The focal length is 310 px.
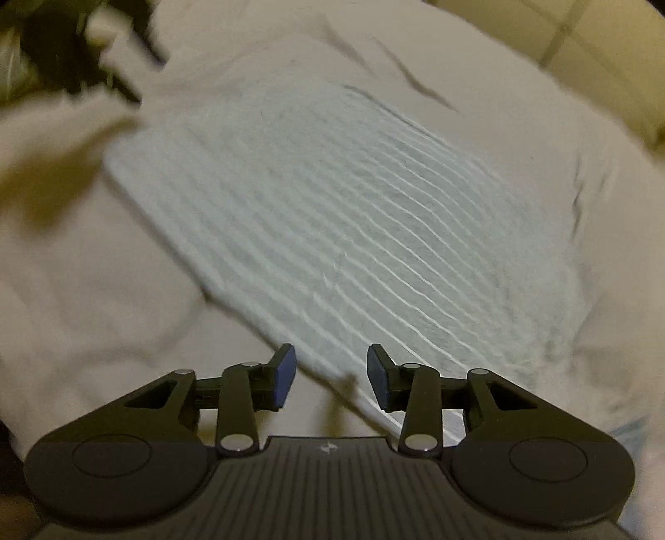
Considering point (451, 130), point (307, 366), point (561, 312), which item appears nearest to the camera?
point (307, 366)

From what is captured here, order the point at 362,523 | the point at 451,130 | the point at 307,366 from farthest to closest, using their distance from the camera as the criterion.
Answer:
the point at 451,130 → the point at 307,366 → the point at 362,523

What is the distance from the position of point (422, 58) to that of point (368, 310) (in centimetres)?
51.9

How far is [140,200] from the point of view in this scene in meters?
0.25

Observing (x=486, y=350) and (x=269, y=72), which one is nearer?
(x=486, y=350)

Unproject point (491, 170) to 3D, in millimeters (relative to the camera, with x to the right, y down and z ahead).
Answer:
(218, -158, 379)

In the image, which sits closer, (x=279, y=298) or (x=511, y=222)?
(x=279, y=298)

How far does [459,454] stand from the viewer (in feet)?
0.17

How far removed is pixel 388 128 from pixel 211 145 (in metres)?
0.22

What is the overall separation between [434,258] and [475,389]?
9.13 inches

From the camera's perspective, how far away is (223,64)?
1.149 ft

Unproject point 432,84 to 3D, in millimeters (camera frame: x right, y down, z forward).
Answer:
(164, -342, 436)

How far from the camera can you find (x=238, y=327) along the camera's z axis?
9.11 inches

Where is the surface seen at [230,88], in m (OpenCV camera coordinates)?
(-0.140, -0.258, 0.335)

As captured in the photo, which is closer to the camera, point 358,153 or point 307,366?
point 307,366

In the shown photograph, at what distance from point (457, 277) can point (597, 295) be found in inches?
8.25

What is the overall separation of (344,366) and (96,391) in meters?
0.20

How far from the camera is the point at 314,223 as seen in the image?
0.29 meters

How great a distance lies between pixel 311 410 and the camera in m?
0.22

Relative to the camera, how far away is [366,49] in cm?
42.8

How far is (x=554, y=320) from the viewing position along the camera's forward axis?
294mm

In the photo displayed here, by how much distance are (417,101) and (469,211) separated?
0.677 feet

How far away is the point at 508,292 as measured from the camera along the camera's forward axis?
30.4cm
